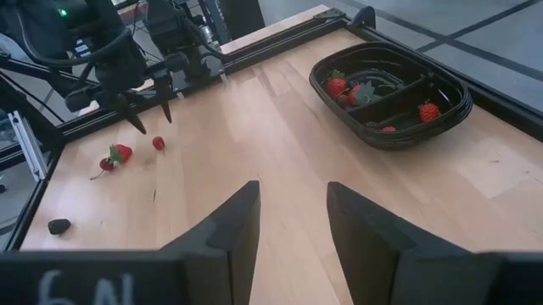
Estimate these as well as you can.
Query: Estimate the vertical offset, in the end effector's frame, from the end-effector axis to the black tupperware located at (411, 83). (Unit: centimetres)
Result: Up 1.2 cm.
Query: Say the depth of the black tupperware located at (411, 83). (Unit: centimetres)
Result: About 38.6 cm.
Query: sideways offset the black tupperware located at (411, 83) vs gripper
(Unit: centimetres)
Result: Right 18.5 cm.
